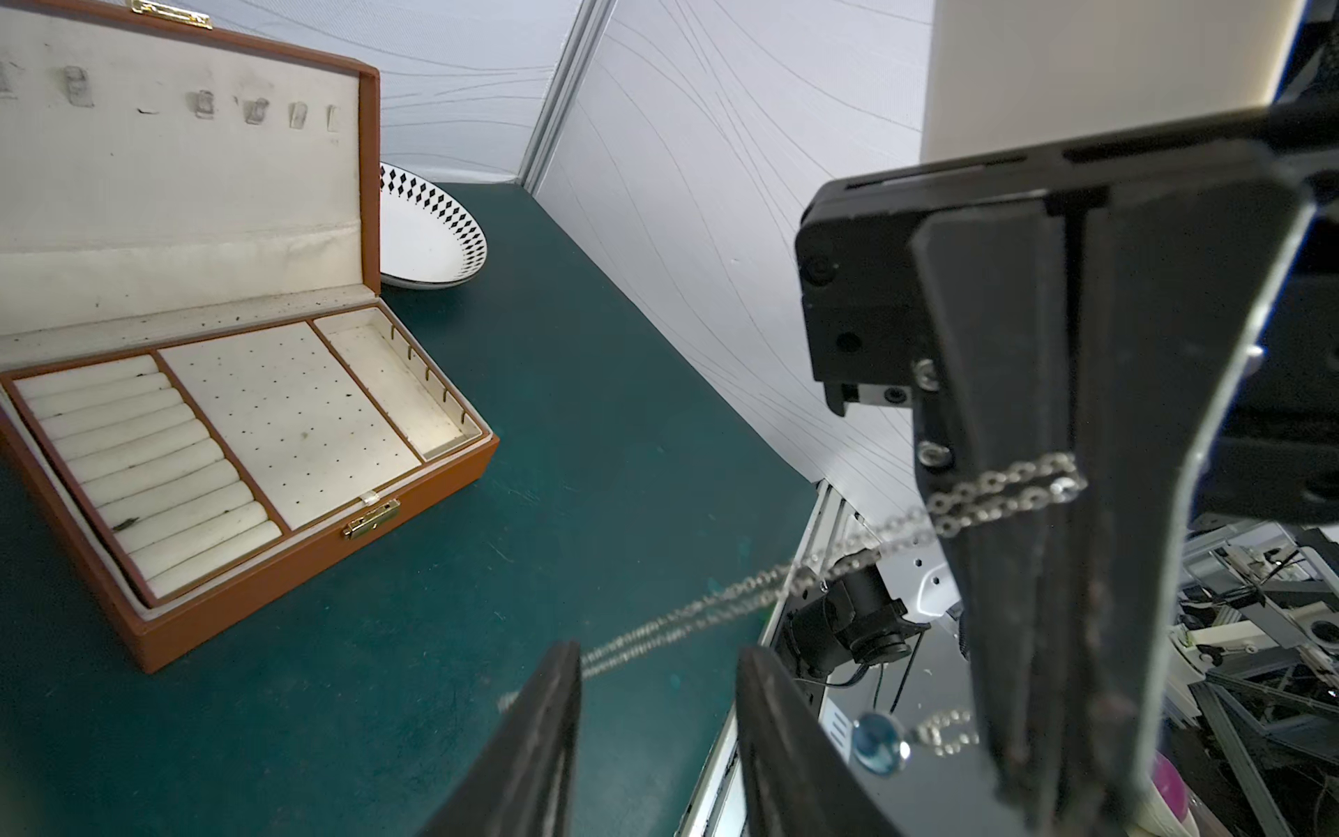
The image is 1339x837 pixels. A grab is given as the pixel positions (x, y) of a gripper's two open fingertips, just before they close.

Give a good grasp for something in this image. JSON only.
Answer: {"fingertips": [[605, 637], [620, 681]]}

